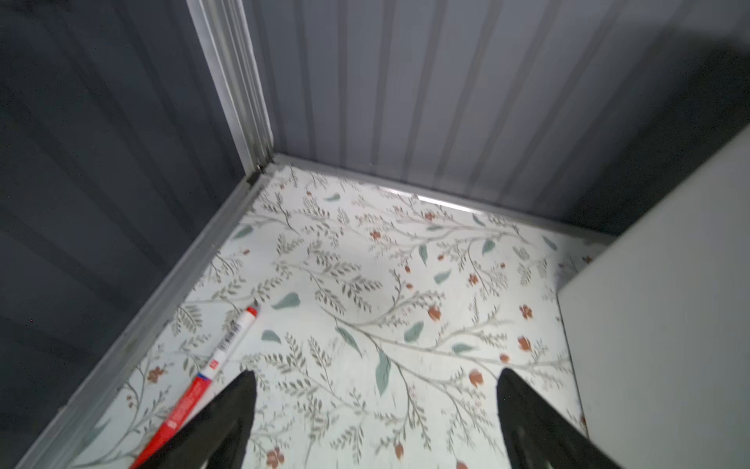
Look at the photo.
Looking at the image, how far left or right of the fingertips is the red-and-white marker pen? Report lengths in m. Count right as positive.
-0.136
how much further forward from the fingertips to the red-and-white marker pen
Report lengths in m.
0.144
